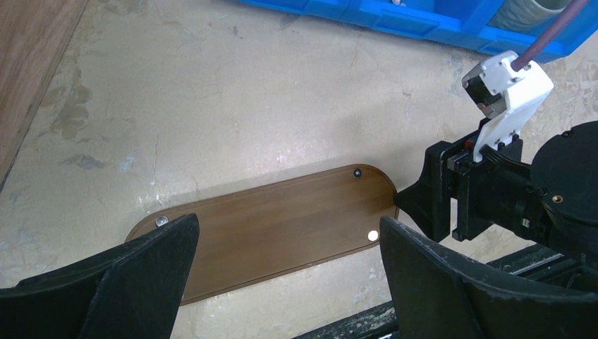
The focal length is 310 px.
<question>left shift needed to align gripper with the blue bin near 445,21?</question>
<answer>No.</answer>
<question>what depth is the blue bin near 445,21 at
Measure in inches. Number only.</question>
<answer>13.8</answer>
